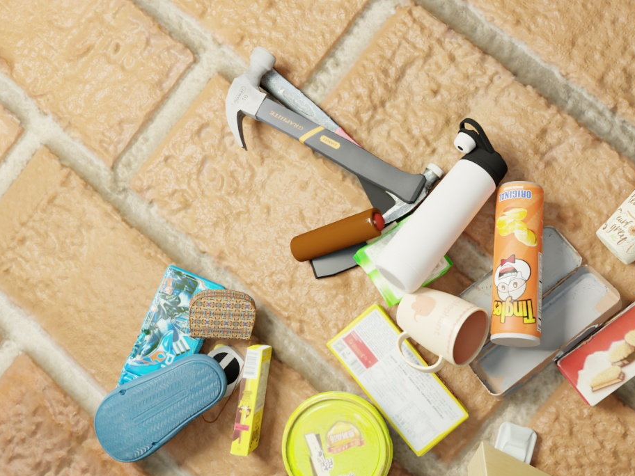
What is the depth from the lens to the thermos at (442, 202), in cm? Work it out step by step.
Edge pixels: (487, 136), (393, 284)
Real size parallel to the image plane: about 23.5 cm
Size in the image = sqrt((487 - 393)^2 + (284 - 136)^2) = 175 px
Focal length: about 640 px
Distance from the camera = focal length * real size / size in the image = 640 * 23.5 / 175 = 85.9 cm
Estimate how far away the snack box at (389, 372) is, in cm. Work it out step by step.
Edge pixels: (351, 321), (446, 436)
Real size parallel to the image plane: about 20.8 cm
Size in the image = sqrt((446 - 351)^2 + (436 - 321)^2) = 149 px
Distance from the camera = focal length * real size / size in the image = 640 * 20.8 / 149 = 89.3 cm
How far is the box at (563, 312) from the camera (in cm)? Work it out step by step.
Edge pixels: (472, 370), (596, 271)
Real size parallel to the image plane: about 21.6 cm
Size in the image = sqrt((596 - 472)^2 + (370 - 271)^2) = 159 px
Distance from the camera = focal length * real size / size in the image = 640 * 21.6 / 159 = 86.9 cm
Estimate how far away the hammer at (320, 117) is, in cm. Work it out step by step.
Edge pixels: (271, 70), (405, 217)
Real size parallel to the image plane: about 29.0 cm
Size in the image = sqrt((405 - 271)^2 + (217 - 70)^2) = 199 px
Distance from the camera = focal length * real size / size in the image = 640 * 29.0 / 199 = 93.3 cm
